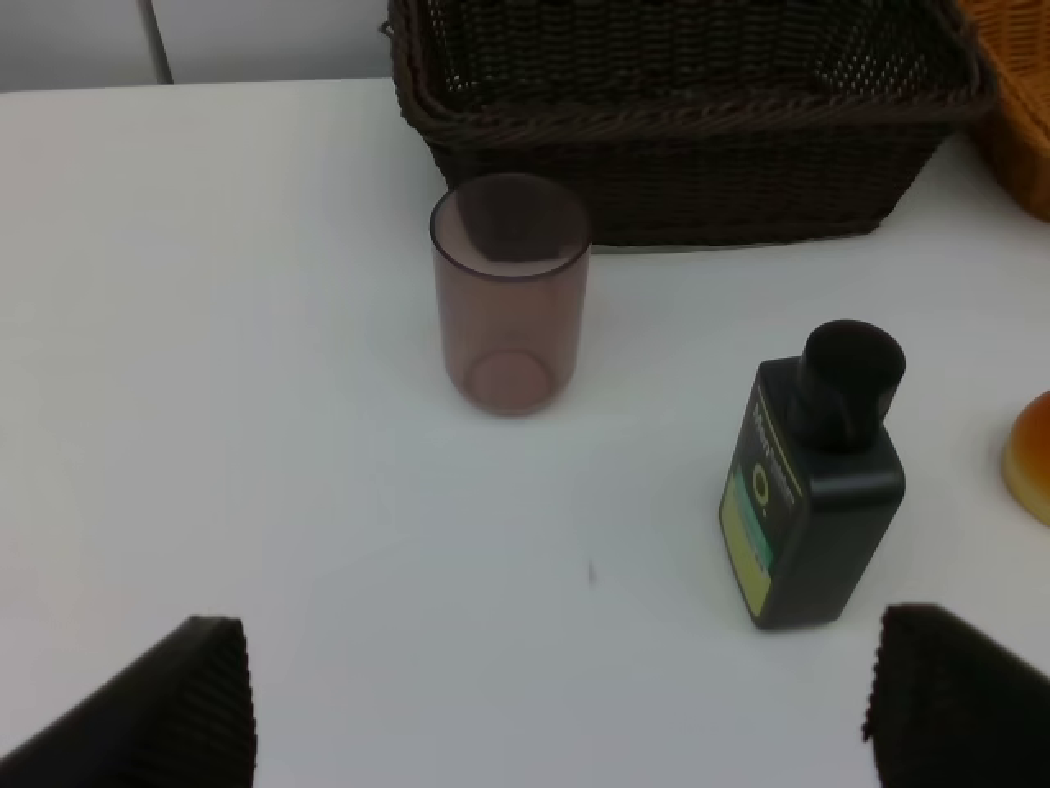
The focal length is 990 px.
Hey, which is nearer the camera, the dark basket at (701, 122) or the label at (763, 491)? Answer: the label
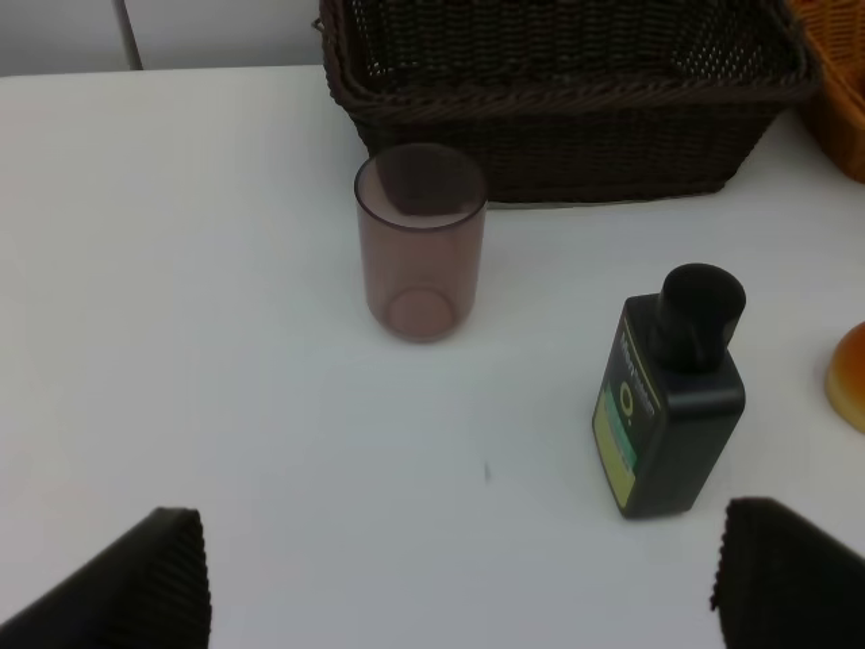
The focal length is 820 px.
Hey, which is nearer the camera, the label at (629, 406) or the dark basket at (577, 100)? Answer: the label
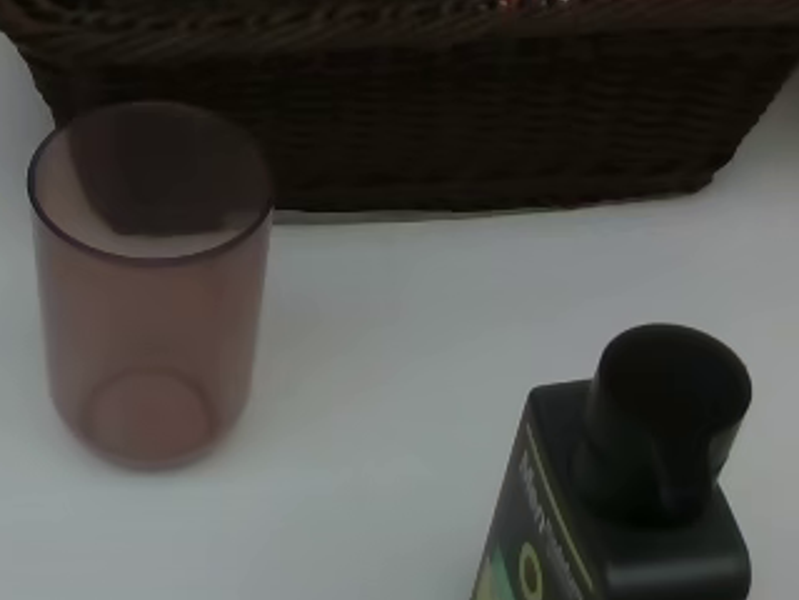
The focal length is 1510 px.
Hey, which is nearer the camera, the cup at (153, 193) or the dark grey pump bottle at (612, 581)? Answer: the dark grey pump bottle
